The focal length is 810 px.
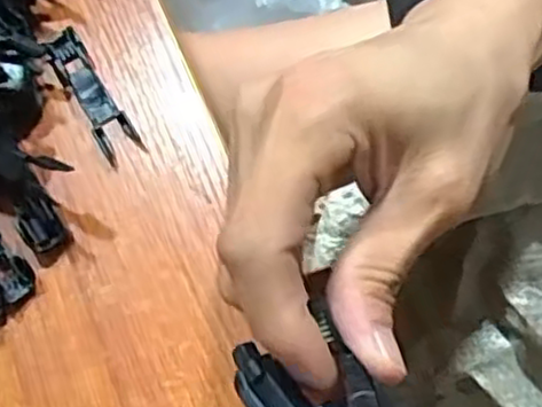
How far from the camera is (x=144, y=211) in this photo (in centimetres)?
27.7

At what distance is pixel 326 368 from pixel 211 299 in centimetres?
7.8

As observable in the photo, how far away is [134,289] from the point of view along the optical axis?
26.8 centimetres

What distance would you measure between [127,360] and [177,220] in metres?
0.05

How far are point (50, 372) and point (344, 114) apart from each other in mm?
140

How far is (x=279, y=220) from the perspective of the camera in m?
0.18

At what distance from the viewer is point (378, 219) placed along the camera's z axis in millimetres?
202

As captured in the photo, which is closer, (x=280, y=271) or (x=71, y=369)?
(x=280, y=271)

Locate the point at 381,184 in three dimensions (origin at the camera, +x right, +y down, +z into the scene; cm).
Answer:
(2.8, -0.5, 20.4)

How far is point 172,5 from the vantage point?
1.00 meters

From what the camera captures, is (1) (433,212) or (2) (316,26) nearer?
(1) (433,212)

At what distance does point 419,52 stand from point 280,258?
0.218 ft

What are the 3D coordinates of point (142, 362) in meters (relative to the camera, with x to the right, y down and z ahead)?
(-0.041, 0.051, 0.260)

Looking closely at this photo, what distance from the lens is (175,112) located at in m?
0.29

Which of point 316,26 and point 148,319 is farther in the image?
point 316,26

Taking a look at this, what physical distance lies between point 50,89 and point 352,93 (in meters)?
0.15

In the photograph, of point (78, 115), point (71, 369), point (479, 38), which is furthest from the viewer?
point (78, 115)

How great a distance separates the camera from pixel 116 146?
0.28 meters

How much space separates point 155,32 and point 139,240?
81 millimetres

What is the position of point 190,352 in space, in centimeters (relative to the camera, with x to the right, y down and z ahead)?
(-2.6, 4.8, 25.8)

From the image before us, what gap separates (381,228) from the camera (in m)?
0.20

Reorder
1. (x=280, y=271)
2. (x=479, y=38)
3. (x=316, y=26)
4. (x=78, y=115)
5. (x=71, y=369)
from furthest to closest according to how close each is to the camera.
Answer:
1. (x=316, y=26)
2. (x=78, y=115)
3. (x=71, y=369)
4. (x=479, y=38)
5. (x=280, y=271)

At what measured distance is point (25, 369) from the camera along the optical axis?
0.26 meters
